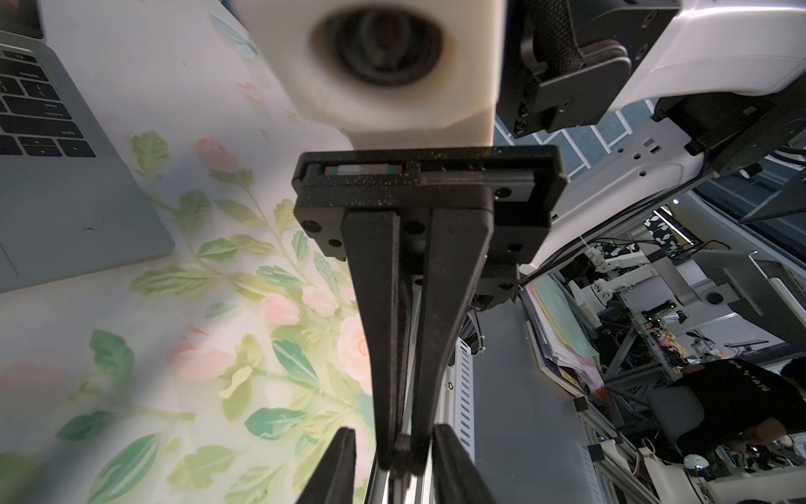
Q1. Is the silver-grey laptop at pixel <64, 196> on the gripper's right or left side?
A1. Left

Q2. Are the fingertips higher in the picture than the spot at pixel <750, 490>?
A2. Yes

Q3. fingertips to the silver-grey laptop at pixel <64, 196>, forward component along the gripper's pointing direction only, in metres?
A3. 0.140m

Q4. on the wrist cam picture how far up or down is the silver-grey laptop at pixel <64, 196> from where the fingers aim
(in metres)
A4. Up 0.042m

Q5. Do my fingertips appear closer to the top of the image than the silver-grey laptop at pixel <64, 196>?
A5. No

